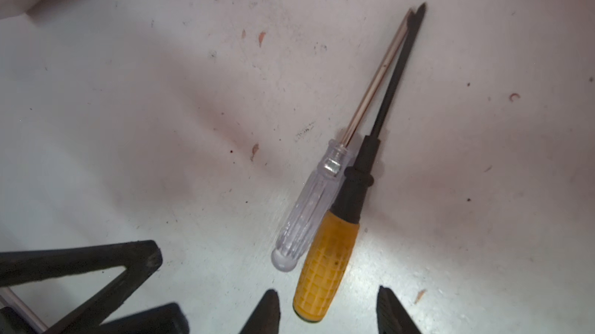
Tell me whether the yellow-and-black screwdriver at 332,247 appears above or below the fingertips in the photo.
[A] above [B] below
A
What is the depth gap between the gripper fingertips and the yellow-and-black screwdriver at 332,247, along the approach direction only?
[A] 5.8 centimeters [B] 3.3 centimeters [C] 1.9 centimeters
B
